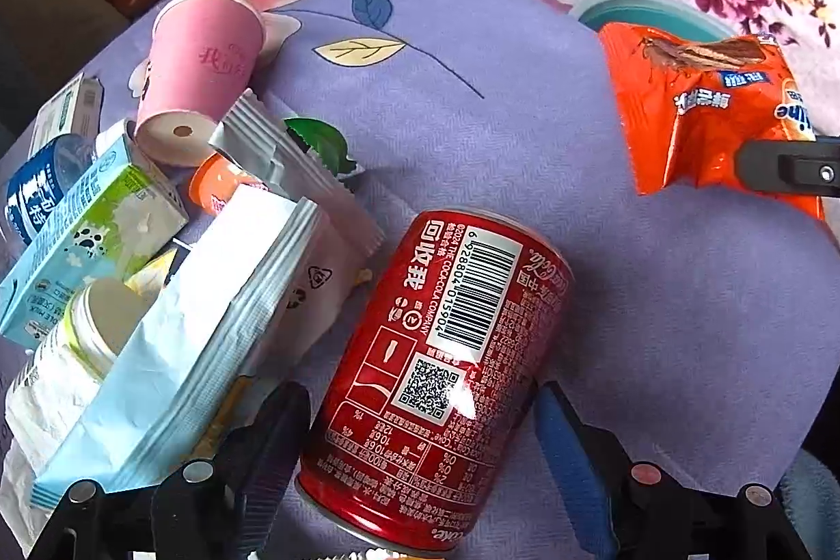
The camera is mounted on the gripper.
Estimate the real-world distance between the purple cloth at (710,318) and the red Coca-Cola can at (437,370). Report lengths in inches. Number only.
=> 5.0
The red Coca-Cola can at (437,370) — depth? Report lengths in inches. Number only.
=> 3.8
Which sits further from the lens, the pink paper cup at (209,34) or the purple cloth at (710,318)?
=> pink paper cup
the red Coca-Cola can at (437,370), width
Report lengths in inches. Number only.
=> 1.9
